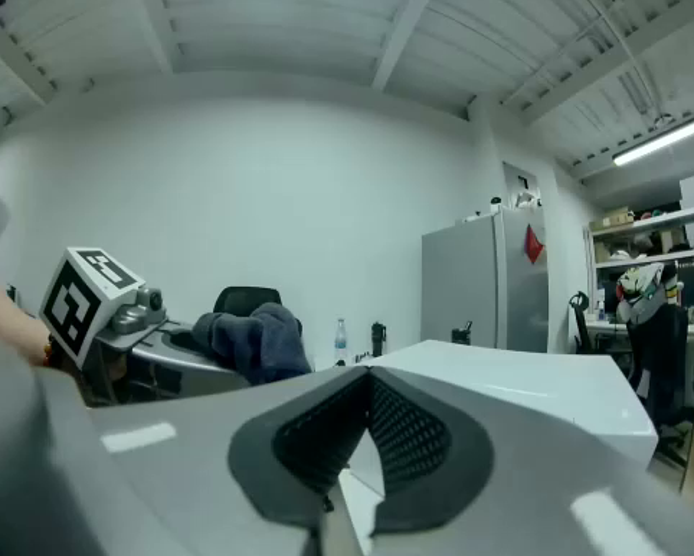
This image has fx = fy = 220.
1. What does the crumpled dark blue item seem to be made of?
It seems to be made of soft fabric.
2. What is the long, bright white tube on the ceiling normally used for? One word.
Lighting
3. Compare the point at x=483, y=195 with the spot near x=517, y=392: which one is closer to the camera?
the spot near x=517, y=392
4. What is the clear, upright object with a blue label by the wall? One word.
Bottle
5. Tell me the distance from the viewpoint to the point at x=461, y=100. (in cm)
145 cm
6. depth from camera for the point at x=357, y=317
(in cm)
127 cm
